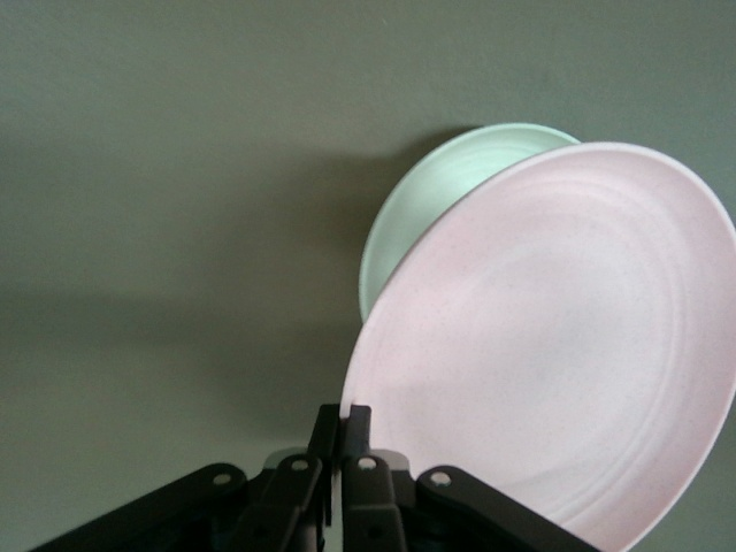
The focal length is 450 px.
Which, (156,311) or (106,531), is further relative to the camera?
(156,311)

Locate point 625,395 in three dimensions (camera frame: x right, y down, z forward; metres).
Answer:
(0.118, 0.053, 0.206)

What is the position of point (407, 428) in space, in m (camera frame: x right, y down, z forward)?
(0.015, 0.061, 0.183)

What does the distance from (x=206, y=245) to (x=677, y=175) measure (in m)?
0.231

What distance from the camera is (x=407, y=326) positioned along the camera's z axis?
0.170 metres

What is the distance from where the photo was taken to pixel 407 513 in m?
0.108

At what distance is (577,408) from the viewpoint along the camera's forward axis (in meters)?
0.203

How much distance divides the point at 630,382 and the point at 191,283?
0.784 feet

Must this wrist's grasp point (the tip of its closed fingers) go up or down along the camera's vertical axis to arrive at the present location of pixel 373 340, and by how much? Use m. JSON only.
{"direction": "up", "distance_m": 0.041}

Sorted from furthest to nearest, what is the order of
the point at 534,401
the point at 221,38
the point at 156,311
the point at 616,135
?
the point at 616,135 → the point at 156,311 → the point at 221,38 → the point at 534,401

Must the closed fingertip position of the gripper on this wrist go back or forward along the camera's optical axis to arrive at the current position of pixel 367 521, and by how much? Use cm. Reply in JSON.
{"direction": "back", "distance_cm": 7.6}

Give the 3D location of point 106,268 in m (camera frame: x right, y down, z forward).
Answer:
(-0.151, -0.007, 0.251)

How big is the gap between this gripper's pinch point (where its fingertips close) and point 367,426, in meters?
0.025

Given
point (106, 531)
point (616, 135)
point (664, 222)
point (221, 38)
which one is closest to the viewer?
point (106, 531)

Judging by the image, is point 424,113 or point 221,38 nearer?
point 221,38

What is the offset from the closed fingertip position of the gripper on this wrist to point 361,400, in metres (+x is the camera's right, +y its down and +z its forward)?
(0.007, -0.017, 0.005)

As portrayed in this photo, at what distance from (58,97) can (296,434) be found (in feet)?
0.796

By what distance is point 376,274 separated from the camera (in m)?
0.257

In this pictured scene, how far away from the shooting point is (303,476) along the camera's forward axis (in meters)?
0.113

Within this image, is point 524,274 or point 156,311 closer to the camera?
point 524,274

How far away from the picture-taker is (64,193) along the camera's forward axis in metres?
0.236

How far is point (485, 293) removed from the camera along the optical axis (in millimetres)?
177

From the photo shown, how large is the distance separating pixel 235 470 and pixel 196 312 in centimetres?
17.4

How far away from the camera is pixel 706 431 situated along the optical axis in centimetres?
20.1

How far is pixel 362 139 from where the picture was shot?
0.263 meters

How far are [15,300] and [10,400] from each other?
63 millimetres

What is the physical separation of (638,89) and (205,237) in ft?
0.962
